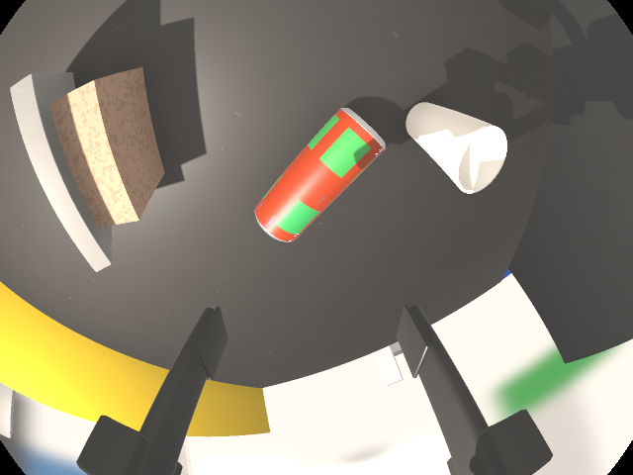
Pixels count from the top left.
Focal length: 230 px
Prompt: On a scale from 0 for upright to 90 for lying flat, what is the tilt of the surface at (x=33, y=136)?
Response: 65°.

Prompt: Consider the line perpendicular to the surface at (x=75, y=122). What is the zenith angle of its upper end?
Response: 0°.

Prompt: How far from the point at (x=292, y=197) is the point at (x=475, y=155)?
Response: 183 millimetres.

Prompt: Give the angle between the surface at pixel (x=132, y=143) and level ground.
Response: 90°.

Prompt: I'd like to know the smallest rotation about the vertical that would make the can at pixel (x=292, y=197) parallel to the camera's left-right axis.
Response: 48°.

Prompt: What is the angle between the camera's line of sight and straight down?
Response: 46°.

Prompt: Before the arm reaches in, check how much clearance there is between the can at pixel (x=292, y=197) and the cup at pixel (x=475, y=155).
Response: 40 millimetres.

